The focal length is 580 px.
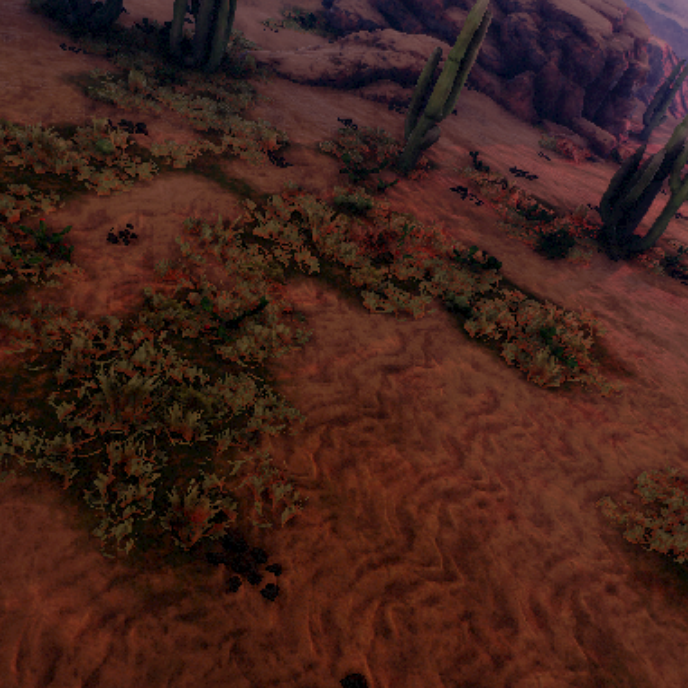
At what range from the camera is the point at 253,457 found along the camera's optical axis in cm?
538

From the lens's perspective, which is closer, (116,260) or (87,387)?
(87,387)

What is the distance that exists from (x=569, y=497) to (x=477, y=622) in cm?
224

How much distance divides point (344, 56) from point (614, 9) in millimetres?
13973

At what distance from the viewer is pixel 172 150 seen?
10046mm

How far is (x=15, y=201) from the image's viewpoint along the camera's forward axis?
731 cm

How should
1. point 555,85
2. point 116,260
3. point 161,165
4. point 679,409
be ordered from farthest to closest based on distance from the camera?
point 555,85, point 161,165, point 679,409, point 116,260

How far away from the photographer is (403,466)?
19.5 feet

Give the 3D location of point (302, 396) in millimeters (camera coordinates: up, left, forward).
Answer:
(-592, 472, 6301)

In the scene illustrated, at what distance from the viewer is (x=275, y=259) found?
337 inches

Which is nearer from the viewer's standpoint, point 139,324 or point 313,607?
point 313,607

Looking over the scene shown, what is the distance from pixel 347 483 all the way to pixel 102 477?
88.2 inches

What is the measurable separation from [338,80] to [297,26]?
6.18m

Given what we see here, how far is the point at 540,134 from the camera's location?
21.6m

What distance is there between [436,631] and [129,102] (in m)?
11.0

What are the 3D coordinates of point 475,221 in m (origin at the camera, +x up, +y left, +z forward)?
(2.54, -2.74, 12.59)

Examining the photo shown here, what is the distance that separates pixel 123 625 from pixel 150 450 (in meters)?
1.62

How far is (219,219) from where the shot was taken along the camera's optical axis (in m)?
8.34

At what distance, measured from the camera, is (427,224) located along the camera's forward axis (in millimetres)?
11563

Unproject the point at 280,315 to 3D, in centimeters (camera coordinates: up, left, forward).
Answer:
(35, 83, 739)

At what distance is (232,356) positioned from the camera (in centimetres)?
642

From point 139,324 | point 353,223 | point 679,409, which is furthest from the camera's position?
point 353,223

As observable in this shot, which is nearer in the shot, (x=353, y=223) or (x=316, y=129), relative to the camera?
(x=353, y=223)
